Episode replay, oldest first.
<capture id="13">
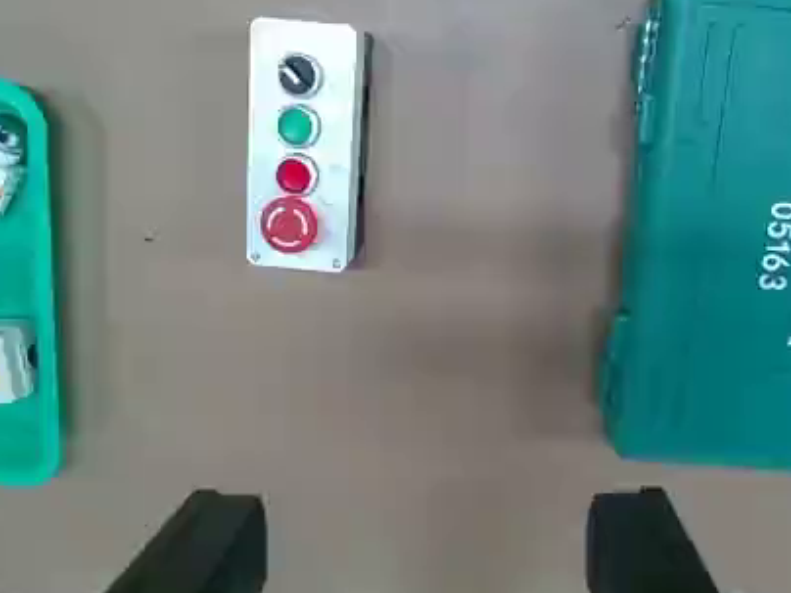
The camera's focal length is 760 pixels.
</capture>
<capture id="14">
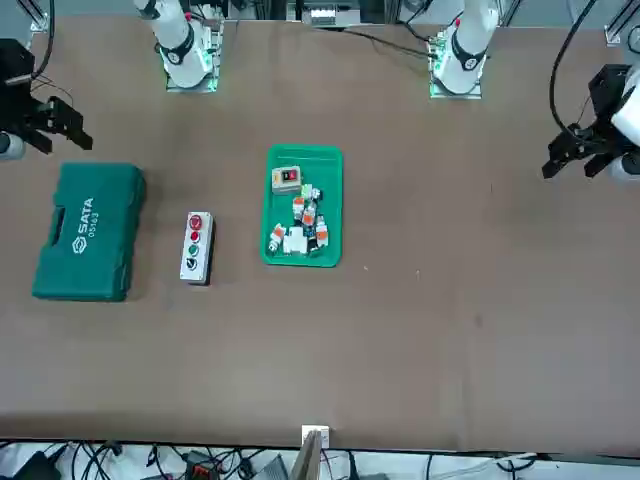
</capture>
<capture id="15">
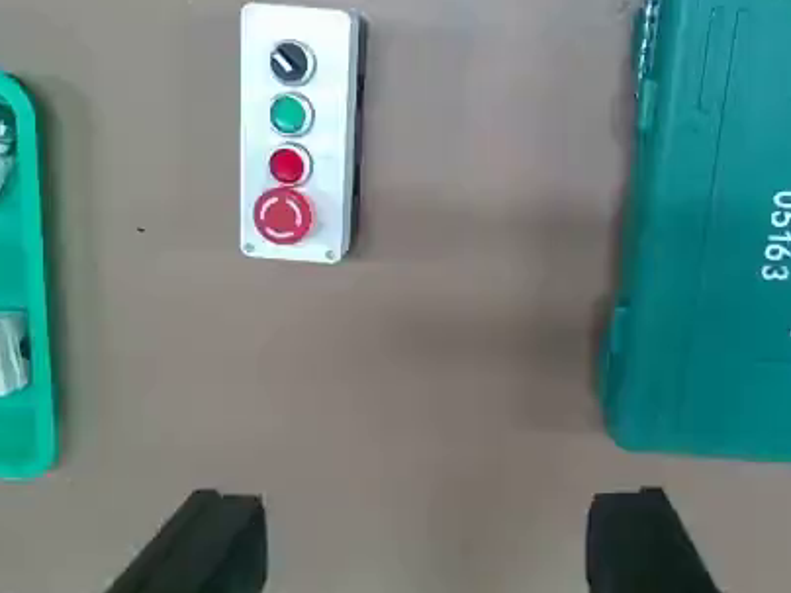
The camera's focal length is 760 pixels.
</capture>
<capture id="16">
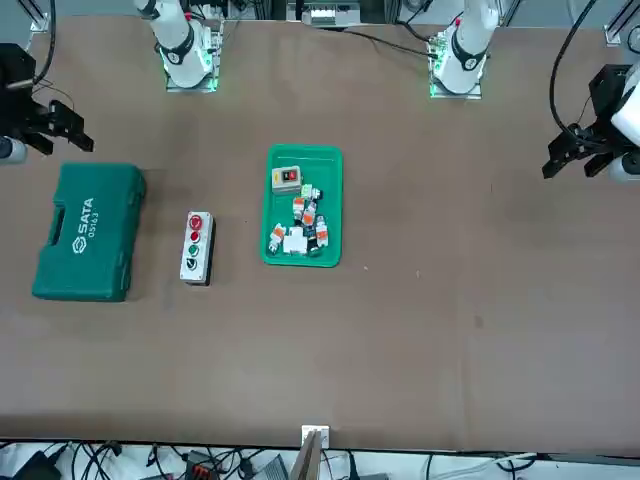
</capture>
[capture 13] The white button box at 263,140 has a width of 8.0 cm.
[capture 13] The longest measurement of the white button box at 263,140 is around 16.7 cm.
